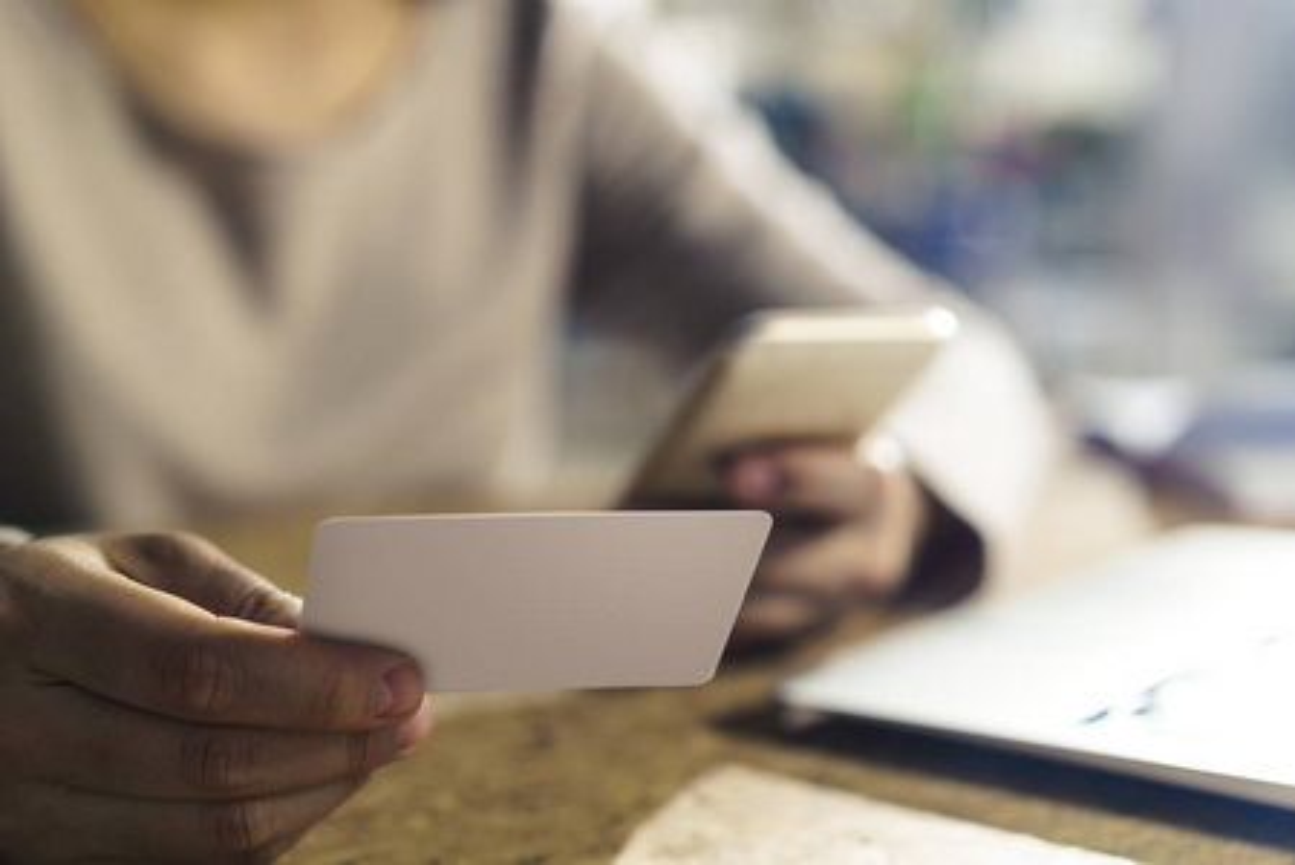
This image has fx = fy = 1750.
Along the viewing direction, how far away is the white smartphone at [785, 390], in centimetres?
49.2cm
